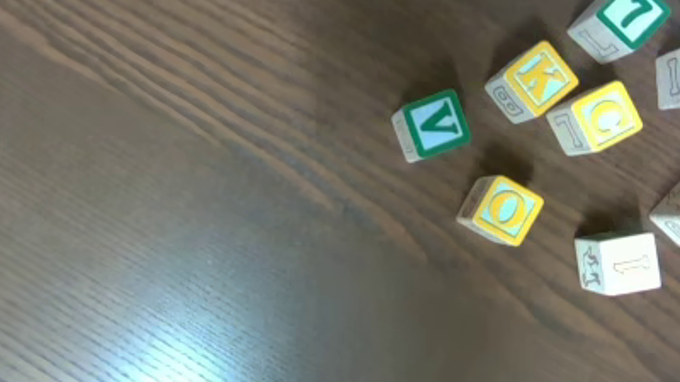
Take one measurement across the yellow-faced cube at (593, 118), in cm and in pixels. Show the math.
True span ≈ 3.1 cm
Edge pixels: (581, 94), (607, 146)
Span in pixels = √((607 - 581)² + (146 - 94)²) = 58 px
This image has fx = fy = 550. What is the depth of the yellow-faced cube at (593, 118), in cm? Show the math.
Distance = focal length · true span / span in pixels = 550 · 3.1 / 58 = 29.4 cm
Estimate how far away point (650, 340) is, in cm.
32.6
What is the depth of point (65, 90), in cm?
33.2
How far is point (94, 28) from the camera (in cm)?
33.0
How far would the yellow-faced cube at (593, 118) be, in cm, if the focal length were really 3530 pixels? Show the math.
Distance = focal length · true span / span in pixels = 3530 · 3.1 / 58 = 188.7 cm
